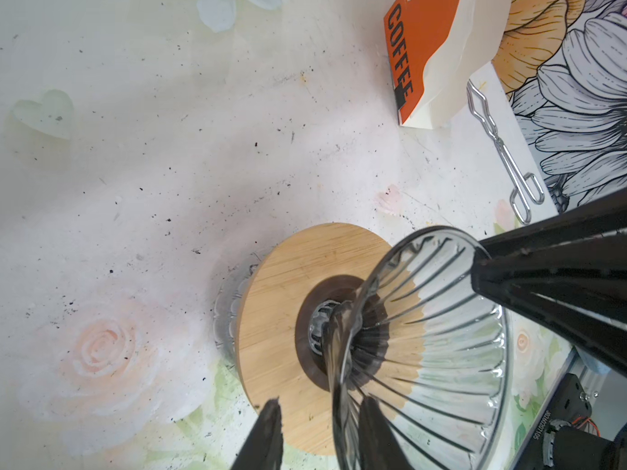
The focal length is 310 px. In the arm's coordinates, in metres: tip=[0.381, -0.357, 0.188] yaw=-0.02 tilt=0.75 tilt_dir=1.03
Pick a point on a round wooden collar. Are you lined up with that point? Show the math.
Round wooden collar: at (274, 321)
Spot straight below the gripper: (263, 373)
Gap right in the picture ≈ 0.005 m
Gap up in the picture ≈ 0.024 m
Picture right, in the arm's axes = (cos(yaw), sin(yaw)) = (cos(-0.02), sin(-0.02)) = (1.000, -0.020)
Picture up, in the arm's axes = (-sin(yaw), cos(yaw)) = (0.020, 1.000)
Move = gap right · picture right + gap up · picture up = 0.005 · (1.000, -0.020) + 0.024 · (0.020, 1.000) = (0.005, 0.024) m
Goal = tip + move = (0.381, -0.357) + (0.005, 0.024) = (0.386, -0.333) m
Length of the move = √(0.005² + 0.024²) = 0.025 m
Lined up (within 0.02 m)? 0.025 ≥ 0.02, so no
